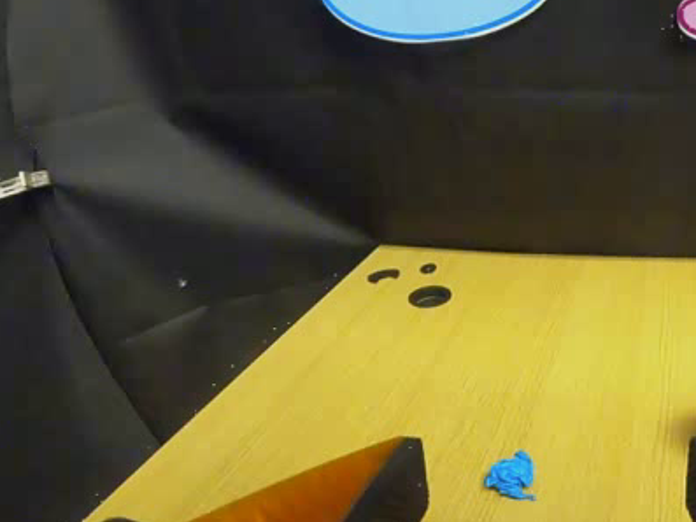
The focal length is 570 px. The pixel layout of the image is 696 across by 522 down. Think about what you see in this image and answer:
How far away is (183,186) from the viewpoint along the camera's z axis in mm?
833

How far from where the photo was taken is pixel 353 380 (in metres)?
0.577

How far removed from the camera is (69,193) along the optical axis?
77.0 centimetres

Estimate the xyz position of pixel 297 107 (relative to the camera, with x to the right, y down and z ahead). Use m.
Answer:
(-0.076, -0.224, 0.721)

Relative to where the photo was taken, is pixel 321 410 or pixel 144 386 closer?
pixel 321 410

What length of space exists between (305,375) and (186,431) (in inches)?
5.92

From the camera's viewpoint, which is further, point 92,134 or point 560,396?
point 92,134

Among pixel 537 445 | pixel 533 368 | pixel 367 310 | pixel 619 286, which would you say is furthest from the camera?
pixel 367 310

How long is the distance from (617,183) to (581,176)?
4.5 cm

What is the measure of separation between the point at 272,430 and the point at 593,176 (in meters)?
0.474

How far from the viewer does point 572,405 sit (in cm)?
46.2

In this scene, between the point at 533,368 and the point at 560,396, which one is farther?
the point at 533,368

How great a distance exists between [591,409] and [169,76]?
0.744 metres

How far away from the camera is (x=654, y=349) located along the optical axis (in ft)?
1.628

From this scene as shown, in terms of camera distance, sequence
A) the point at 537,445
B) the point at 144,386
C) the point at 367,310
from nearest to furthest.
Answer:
the point at 537,445 < the point at 367,310 < the point at 144,386

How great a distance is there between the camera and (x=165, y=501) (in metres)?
0.452

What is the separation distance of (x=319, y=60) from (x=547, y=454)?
1.829ft

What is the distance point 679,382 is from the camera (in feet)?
1.451

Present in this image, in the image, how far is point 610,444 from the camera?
406mm

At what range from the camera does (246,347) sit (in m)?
0.928

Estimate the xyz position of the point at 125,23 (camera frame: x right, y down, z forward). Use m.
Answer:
(-0.371, -0.378, 0.747)

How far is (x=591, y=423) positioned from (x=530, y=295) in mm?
244

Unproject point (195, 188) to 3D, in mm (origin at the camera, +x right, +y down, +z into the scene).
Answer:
(-238, -116, 835)
